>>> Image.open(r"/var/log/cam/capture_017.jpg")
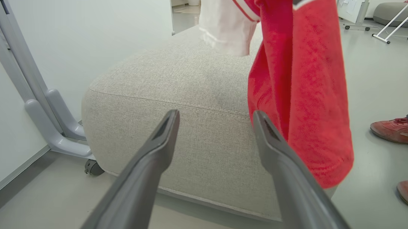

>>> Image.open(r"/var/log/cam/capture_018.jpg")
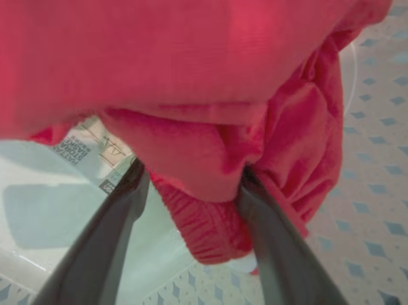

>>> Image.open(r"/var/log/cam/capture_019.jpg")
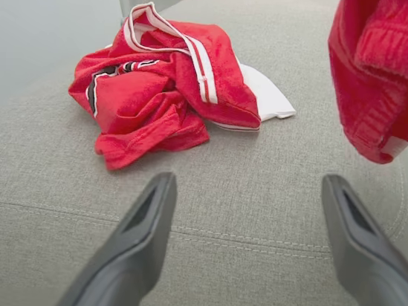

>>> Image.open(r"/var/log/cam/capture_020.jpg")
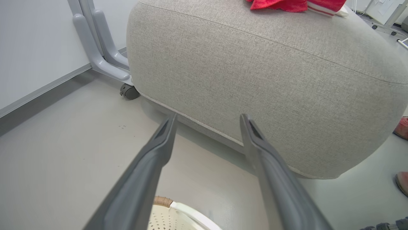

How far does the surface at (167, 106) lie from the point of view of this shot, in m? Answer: I'd estimate 0.39 metres.
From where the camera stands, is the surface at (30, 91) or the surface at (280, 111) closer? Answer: The surface at (280, 111).
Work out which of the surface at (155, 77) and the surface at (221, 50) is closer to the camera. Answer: The surface at (221, 50) is closest.
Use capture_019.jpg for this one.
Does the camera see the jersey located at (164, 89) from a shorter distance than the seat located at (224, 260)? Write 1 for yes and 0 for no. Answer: 0
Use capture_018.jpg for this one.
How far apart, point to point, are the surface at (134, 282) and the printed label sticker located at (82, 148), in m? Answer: 0.11 metres or so.
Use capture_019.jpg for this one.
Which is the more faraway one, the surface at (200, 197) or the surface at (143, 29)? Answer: The surface at (143, 29).
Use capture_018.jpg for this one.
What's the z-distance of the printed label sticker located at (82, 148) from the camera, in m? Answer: Roughly 0.12 metres from the viewpoint.
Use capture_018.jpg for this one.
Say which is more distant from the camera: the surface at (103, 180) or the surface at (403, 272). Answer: It would be the surface at (103, 180).
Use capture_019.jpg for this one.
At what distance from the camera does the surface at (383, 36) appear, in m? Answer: Roughly 0.13 metres from the viewpoint.
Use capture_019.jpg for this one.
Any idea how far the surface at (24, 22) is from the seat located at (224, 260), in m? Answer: 0.86 metres
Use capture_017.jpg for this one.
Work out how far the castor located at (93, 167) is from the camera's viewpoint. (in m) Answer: Roughly 0.58 metres from the viewpoint.
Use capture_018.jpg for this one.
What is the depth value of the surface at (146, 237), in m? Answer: 0.15 metres or so.
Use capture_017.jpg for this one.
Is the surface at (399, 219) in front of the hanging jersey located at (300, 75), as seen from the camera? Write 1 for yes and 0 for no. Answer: 0
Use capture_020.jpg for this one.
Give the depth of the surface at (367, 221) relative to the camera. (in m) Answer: 0.37 metres, roughly.
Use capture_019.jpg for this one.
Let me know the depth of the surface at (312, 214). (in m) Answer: Approximately 0.29 metres.
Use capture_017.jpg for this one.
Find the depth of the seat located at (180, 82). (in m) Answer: That's 0.35 metres.
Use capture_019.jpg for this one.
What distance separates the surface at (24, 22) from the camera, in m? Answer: 0.91 metres from the camera.
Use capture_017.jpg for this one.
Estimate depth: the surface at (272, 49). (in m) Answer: Its depth is about 0.17 metres.
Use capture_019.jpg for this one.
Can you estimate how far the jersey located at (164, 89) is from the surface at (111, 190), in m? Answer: approx 0.11 metres
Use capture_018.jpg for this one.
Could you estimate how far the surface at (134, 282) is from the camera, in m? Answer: I'd say 0.16 metres.
